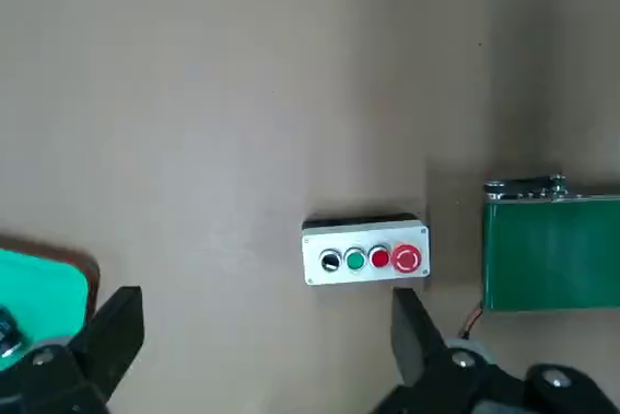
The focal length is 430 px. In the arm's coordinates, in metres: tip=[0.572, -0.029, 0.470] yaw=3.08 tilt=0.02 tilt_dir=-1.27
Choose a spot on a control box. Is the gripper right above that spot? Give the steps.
Control box: pixel (366, 251)
Where the gripper would land: (294, 156)
Gap right in the image: about 0.098 m
Gap up in the image: about -0.121 m
Image right, in the arm's axes = (cos(yaw), sin(yaw)) = (cos(3.08), sin(3.08)) = (-0.998, 0.062)
Image up, in the arm's axes = (-sin(yaw), cos(yaw)) = (-0.062, -0.998)
Move = gap right * image right + gap up * image up = 0.098 * (-0.998, 0.062) + (-0.121) * (-0.062, -0.998) = (-0.090, 0.127) m
Target = tip + move = (0.572, -0.029) + (-0.090, 0.127) = (0.482, 0.098) m
Length of the move = sqrt((-0.090)^2 + 0.127^2) = 0.156 m
Lined up (within 0.02 m)? 0.156 >= 0.02, so no
